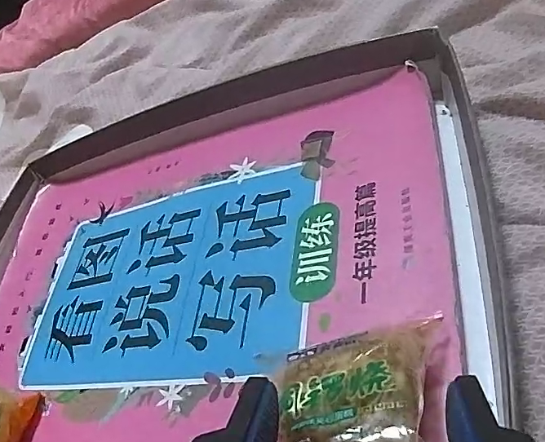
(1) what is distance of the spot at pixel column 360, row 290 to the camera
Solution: 18.1 cm
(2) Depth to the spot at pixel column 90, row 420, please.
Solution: 19.7 cm
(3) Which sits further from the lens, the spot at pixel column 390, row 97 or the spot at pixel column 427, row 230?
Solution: the spot at pixel column 390, row 97
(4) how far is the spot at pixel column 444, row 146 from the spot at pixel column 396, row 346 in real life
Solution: 11.2 cm
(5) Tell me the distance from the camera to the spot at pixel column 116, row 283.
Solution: 25.1 cm
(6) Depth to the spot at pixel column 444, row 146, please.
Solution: 20.8 cm
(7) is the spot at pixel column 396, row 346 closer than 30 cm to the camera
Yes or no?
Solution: yes
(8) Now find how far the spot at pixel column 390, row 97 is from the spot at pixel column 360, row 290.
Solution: 11.3 cm
